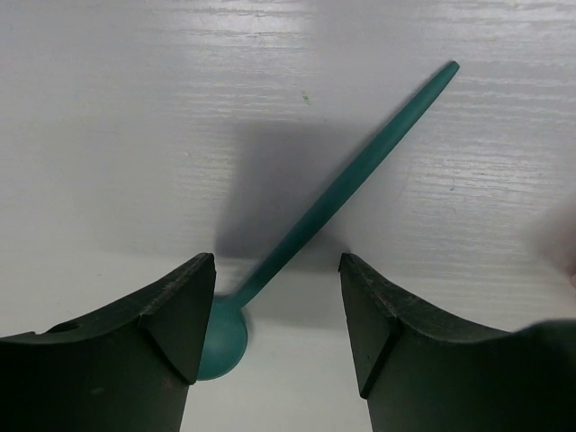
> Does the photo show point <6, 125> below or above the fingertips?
above
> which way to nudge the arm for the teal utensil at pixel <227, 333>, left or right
left
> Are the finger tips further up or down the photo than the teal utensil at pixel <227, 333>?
up
